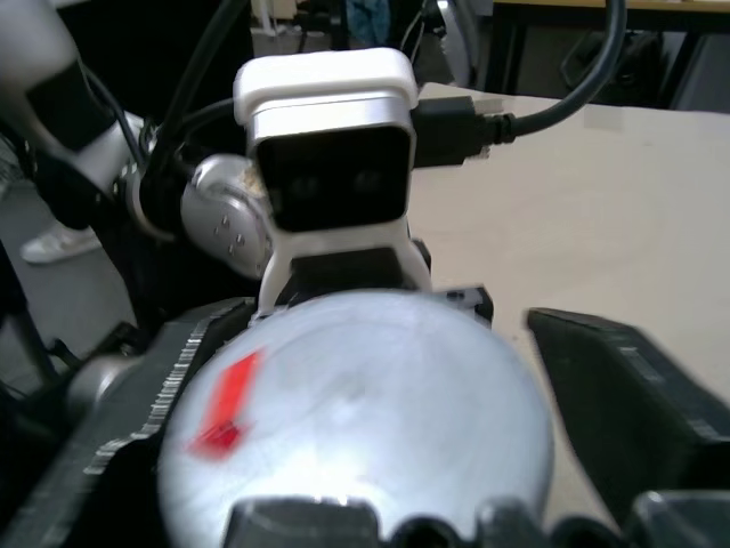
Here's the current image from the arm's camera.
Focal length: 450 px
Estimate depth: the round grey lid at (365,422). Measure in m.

0.062 m, roughly.

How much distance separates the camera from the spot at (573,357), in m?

Around 0.083 m.

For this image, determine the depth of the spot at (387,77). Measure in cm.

Looks like 10.5 cm.

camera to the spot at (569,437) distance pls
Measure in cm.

It's roughly 8.3 cm from the lens.

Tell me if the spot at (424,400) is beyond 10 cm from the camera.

no

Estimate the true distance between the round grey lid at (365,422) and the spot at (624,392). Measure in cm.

Approximately 4.0 cm.

